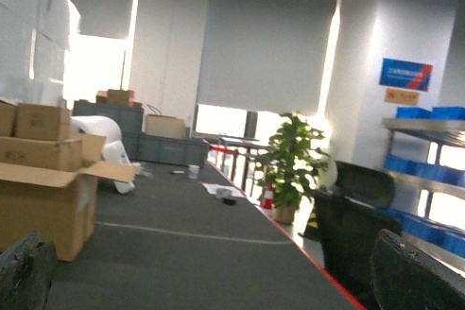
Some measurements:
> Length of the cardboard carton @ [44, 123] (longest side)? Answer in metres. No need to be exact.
I make the cardboard carton @ [44, 123] about 0.14 m.
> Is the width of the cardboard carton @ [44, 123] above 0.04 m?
Yes.
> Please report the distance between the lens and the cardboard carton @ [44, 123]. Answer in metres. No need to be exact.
That's 1.08 m.
